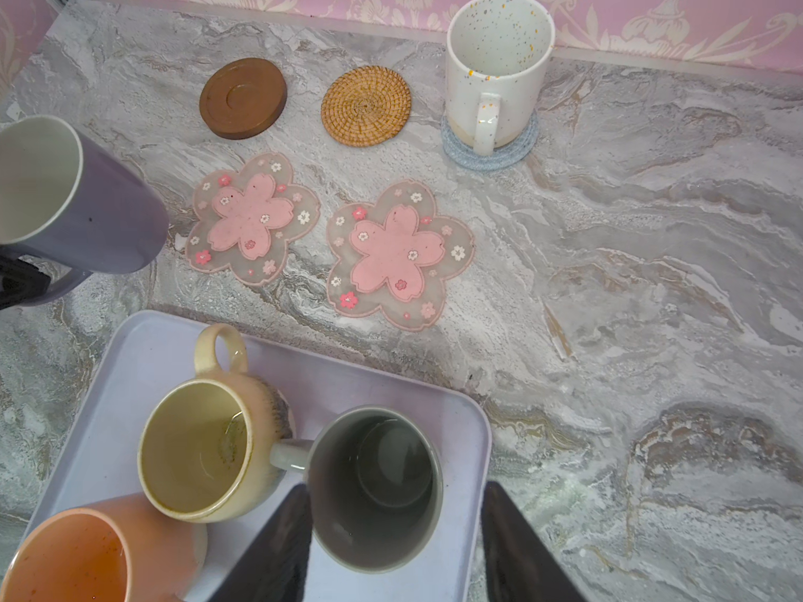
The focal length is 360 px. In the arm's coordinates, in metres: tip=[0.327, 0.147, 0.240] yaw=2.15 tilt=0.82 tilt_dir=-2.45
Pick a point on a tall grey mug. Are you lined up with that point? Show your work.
Tall grey mug: pixel (33, 164)
Going straight down, the gripper lands at: (420, 458)
Offset right in the picture ≈ -0.281 m
Offset up in the picture ≈ 0.198 m
Picture right, in the arm's axes = (cos(yaw), sin(yaw)) = (cos(2.15), sin(2.15)) = (-0.547, 0.837)
Picture up, in the arm's axes = (-sin(yaw), cos(yaw)) = (-0.837, -0.547)
Move = offset right × picture right + offset up × picture up = -0.281 × (-0.547, 0.837) + 0.198 × (-0.837, -0.547) = (-0.012, -0.344) m
Goal = tip + move = (0.327, 0.147) + (-0.012, -0.344) = (0.315, -0.197) m
Distance to move = √((-0.012)² + (-0.344)²) = 0.344 m
Lined up (within 0.02 m)? 0.344 ≥ 0.02, so no
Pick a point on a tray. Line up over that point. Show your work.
Tray: pixel (420, 592)
Going straight down, the gripper lands at: (420, 458)
Offset right in the picture ≈ -0.003 m
Offset up in the picture ≈ -0.091 m
Picture right, in the arm's axes = (cos(yaw), sin(yaw)) = (cos(2.15), sin(2.15)) = (-0.547, 0.837)
Picture up, in the arm's axes = (-sin(yaw), cos(yaw)) = (-0.837, -0.547)
Move = offset right × picture right + offset up × picture up = -0.003 × (-0.547, 0.837) + (-0.091) × (-0.837, -0.547) = (0.078, 0.047) m
Goal = tip + move = (0.327, 0.147) + (0.078, 0.047) = (0.405, 0.194) m
Distance to move = √(0.078² + 0.047²) = 0.091 m
Already lined up (within 0.02 m)? 0.091 ≥ 0.02, so no
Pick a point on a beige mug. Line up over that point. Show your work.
Beige mug: pixel (216, 423)
Going straight down, the gripper lands at: (420, 458)
Offset right in the picture ≈ -0.172 m
Offset up in the picture ≈ 0.027 m
Picture right, in the arm's axes = (cos(yaw), sin(yaw)) = (cos(2.15), sin(2.15)) = (-0.547, 0.837)
Picture up, in the arm's axes = (-sin(yaw), cos(yaw)) = (-0.837, -0.547)
Move = offset right × picture right + offset up × picture up = -0.172 × (-0.547, 0.837) + 0.027 × (-0.837, -0.547) = (0.071, -0.159) m
Goal = tip + move = (0.327, 0.147) + (0.071, -0.159) = (0.398, -0.012) m
Distance to move = √(0.071² + (-0.159)²) = 0.174 m
Already lined up (within 0.02 m)? 0.174 ≥ 0.02, so no
